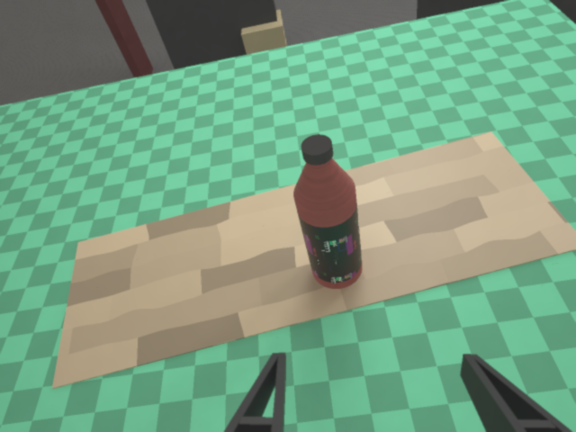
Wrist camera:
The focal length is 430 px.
The bottle seen at (328, 215) has a depth from the camera of 43.8 centimeters.
For pixel (315, 35) versus pixel (215, 103), the deeper object is pixel (315, 35).
Pixel (331, 419) is at a depth of 45.0 centimeters.
The depth at pixel (564, 267) is 51.3 centimeters.
Of pixel (89, 175) and pixel (368, 189), the one in front from the camera's view is pixel (368, 189).
In the real scene, the bottle seen at (328, 215) and pixel (564, 267) are separated by 30.4 centimeters, point to point.
The z-distance from the camera to pixel (70, 197) is 76.4 centimeters.
